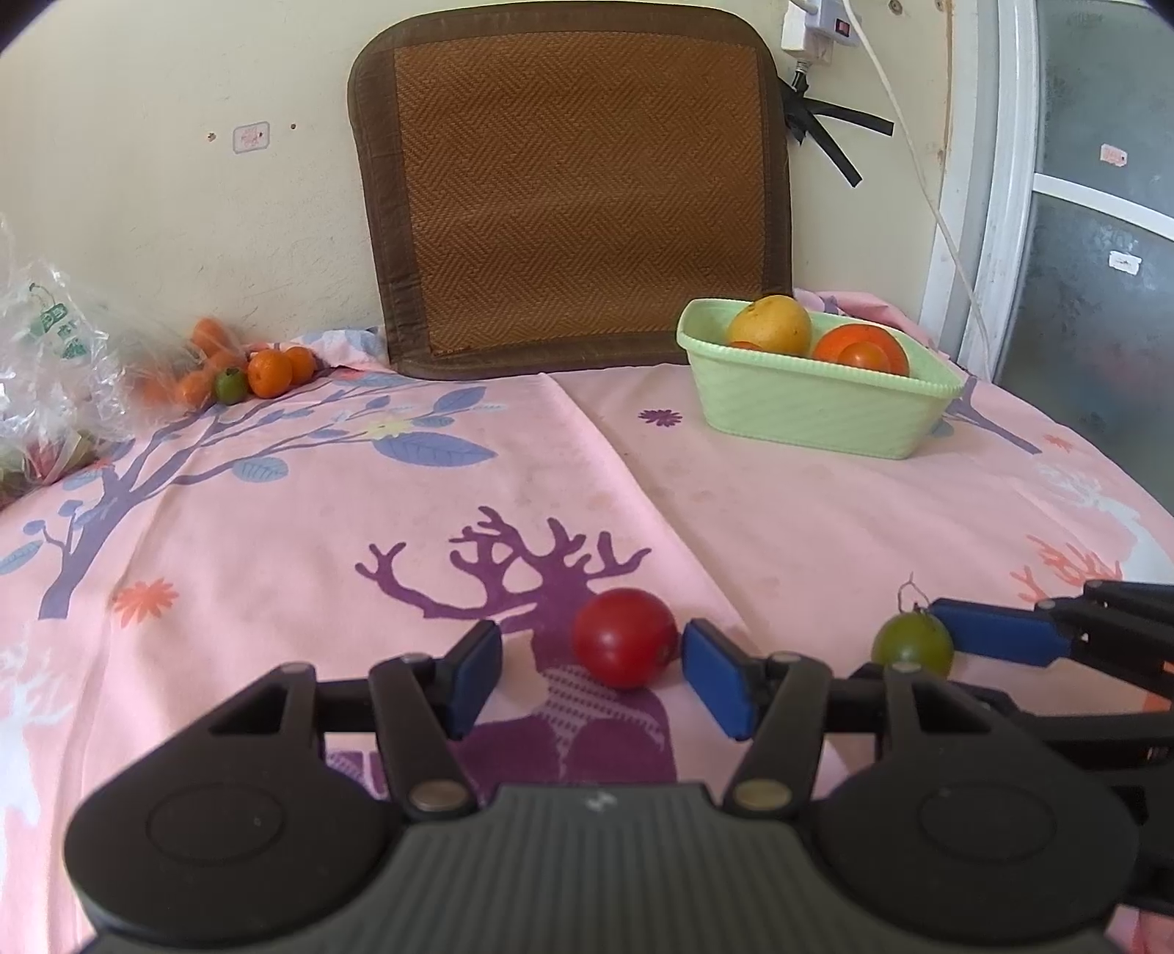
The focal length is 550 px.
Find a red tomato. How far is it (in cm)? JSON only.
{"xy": [623, 638], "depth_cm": 14.5}
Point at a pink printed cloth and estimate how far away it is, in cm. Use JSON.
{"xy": [807, 515], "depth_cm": 23.7}
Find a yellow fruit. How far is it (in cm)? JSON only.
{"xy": [770, 322], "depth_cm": 35.1}
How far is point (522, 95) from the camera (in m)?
0.35
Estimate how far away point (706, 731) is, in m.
0.14
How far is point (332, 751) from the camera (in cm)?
12.7
